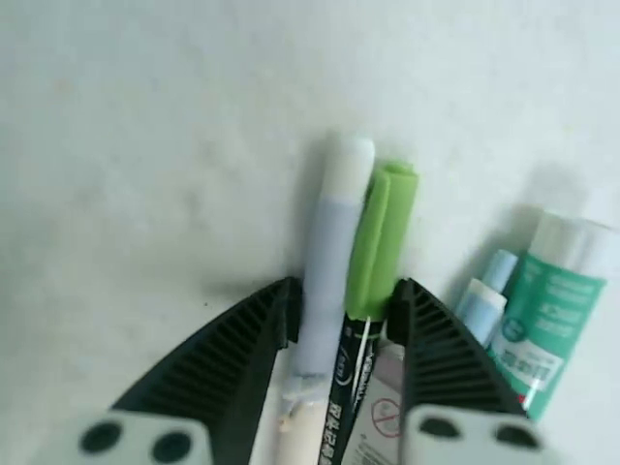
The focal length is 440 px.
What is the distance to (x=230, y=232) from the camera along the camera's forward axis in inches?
5.21

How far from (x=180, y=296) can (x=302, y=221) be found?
45 mm

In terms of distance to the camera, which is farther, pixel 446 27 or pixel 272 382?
pixel 272 382

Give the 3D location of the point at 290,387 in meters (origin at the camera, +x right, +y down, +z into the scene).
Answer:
(-0.010, 0.052, 0.146)

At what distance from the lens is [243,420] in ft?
0.32

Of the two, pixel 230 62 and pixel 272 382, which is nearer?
pixel 230 62

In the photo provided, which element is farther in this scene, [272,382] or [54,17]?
[272,382]

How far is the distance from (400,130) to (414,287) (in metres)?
0.05

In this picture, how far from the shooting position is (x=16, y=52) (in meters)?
0.11

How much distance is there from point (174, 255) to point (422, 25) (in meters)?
0.10

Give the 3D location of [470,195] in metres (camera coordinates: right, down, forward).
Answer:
(0.047, -0.012, 0.135)

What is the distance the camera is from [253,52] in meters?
0.12

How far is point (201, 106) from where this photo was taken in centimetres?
12.0

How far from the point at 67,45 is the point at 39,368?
0.10 metres

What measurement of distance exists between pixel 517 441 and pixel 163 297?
10.5 centimetres

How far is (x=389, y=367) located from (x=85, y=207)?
105 mm

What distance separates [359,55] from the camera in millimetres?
119

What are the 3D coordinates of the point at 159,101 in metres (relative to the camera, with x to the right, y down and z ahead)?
(-0.043, -0.036, 0.119)

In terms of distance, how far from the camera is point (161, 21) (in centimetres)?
11.3

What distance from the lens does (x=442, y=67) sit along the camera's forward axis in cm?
12.2

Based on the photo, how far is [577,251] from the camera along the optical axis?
0.408 feet
